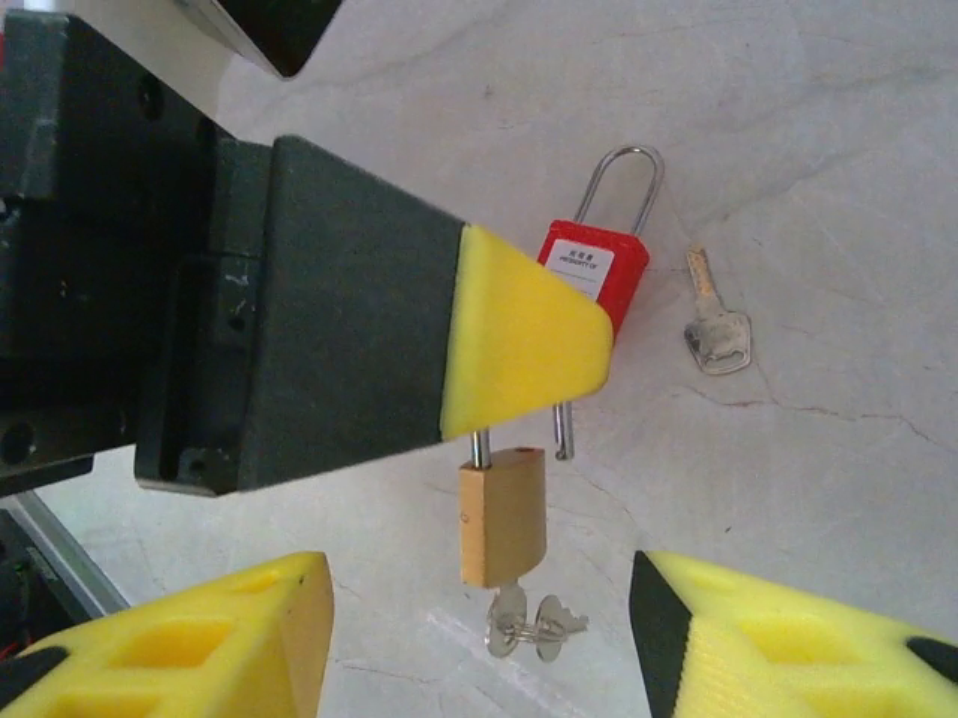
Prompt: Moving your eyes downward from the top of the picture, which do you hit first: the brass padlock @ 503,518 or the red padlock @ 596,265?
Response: the red padlock

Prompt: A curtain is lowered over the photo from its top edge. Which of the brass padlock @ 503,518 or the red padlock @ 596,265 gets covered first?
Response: the red padlock

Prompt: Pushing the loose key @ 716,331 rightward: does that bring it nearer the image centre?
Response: no

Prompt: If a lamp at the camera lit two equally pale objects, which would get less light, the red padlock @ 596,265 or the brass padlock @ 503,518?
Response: the red padlock

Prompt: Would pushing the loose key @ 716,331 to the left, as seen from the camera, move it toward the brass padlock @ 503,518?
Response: yes

